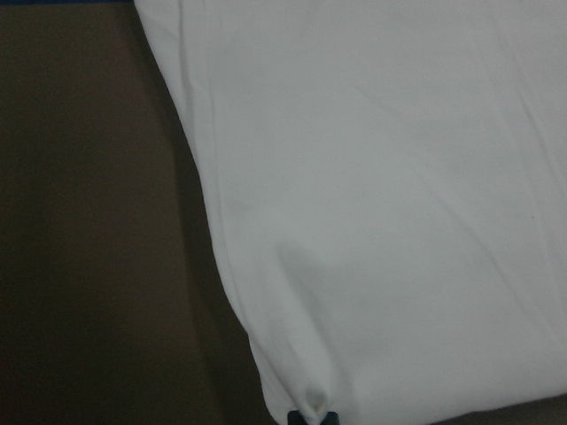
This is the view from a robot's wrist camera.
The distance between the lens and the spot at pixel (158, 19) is 20.3 centimeters.
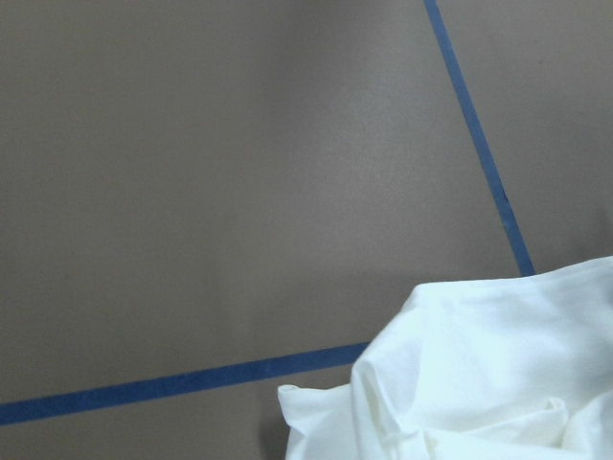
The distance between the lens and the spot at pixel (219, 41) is 30.5 centimeters.
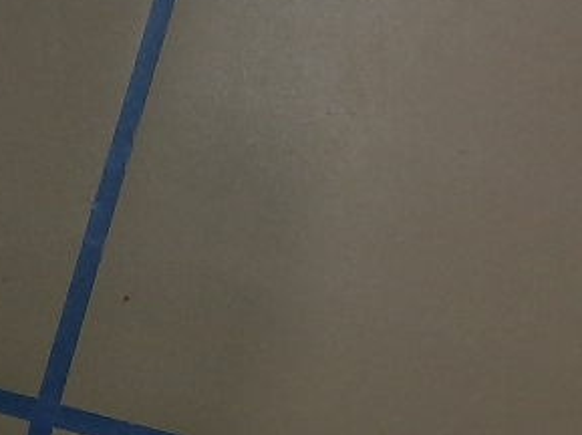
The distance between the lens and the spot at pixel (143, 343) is 40.3 centimeters.
